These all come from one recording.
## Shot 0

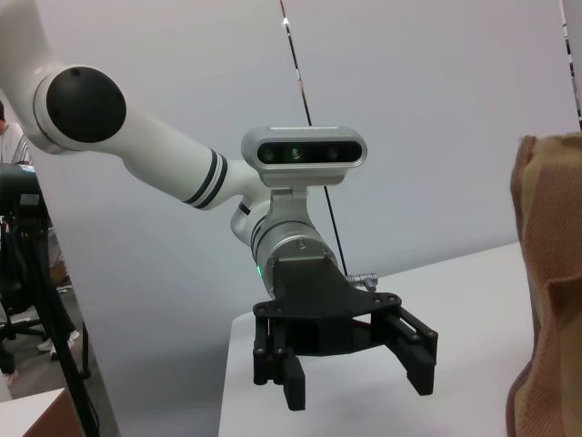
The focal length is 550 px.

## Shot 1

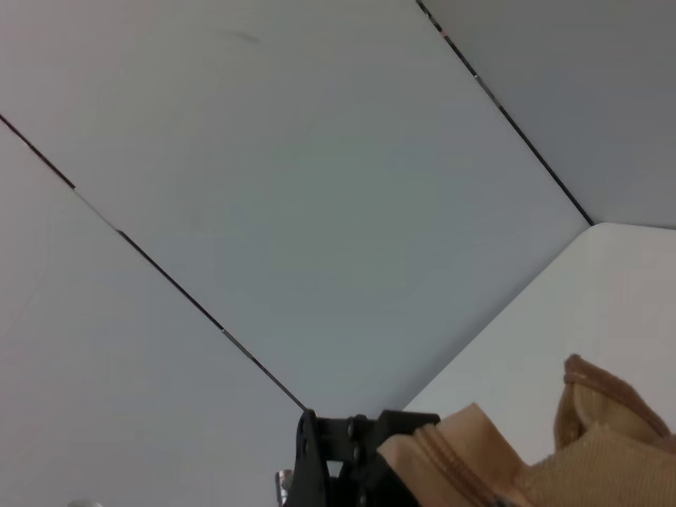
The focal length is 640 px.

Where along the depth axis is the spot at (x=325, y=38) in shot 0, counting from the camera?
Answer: 83.3 cm
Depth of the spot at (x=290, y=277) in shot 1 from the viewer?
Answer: 73.3 cm
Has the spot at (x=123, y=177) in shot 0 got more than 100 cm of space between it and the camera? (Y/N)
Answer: N
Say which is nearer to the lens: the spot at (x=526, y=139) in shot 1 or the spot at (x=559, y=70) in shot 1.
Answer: the spot at (x=559, y=70) in shot 1
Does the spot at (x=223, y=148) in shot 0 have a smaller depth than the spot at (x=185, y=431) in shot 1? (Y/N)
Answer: N
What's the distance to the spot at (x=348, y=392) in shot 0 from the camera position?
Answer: 54.3 cm
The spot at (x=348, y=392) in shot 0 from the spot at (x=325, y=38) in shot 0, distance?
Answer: 52.9 cm
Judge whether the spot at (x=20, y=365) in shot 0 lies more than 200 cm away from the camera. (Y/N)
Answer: Y
